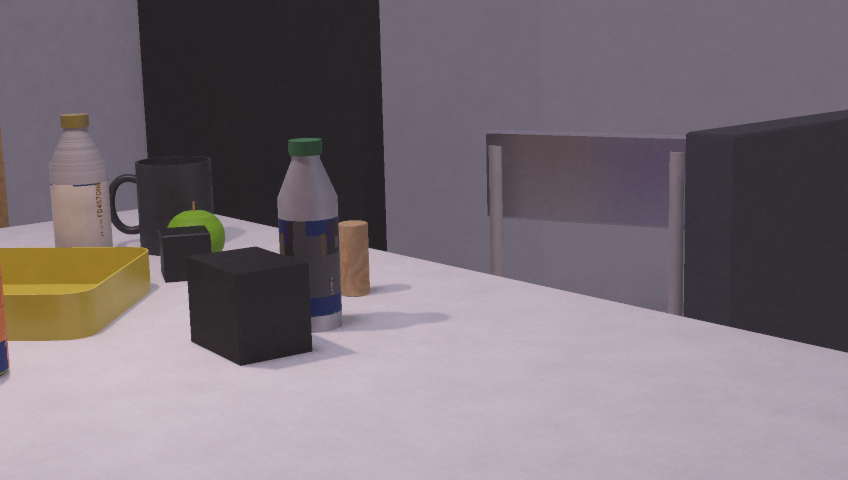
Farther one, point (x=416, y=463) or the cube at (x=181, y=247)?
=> cube at (x=181, y=247)
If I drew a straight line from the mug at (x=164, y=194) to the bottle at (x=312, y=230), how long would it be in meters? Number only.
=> 0.42
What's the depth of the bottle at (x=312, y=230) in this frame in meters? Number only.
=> 1.16
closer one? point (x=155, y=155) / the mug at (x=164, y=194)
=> mug at (x=164, y=194)
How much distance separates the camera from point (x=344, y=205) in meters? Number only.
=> 2.48
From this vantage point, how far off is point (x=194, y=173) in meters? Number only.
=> 1.54
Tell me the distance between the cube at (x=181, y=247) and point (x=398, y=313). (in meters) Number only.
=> 0.29
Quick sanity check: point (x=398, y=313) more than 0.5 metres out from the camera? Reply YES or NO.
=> YES
